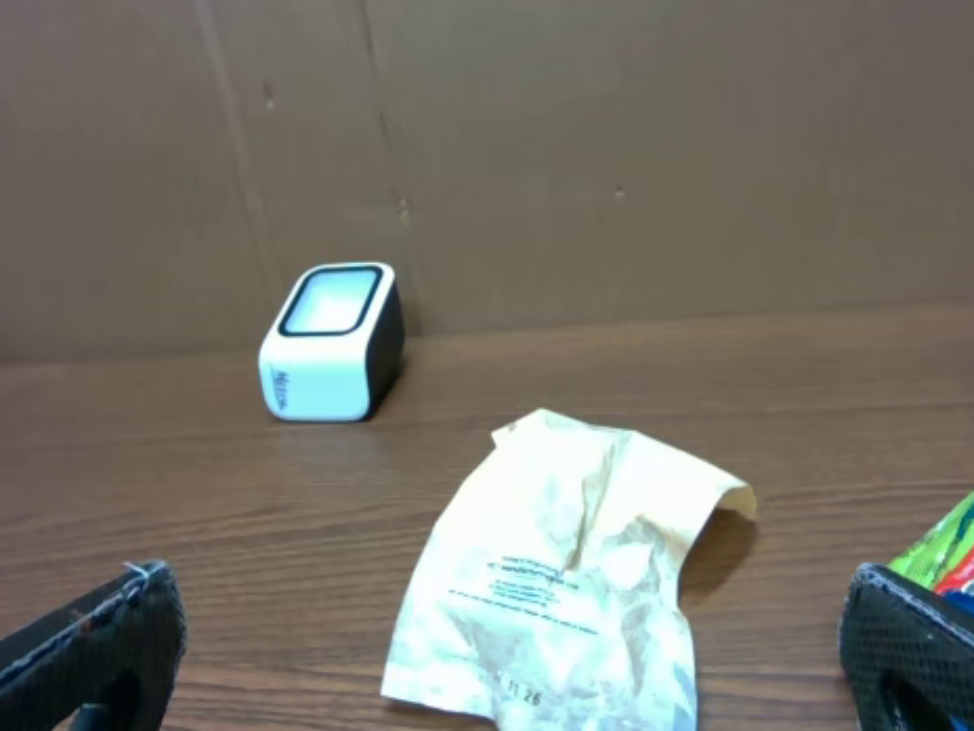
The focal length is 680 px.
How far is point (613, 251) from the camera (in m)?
0.60
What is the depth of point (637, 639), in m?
0.27
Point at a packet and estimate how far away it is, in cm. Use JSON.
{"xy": [540, 635], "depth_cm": 26.9}
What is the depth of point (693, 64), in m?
0.53
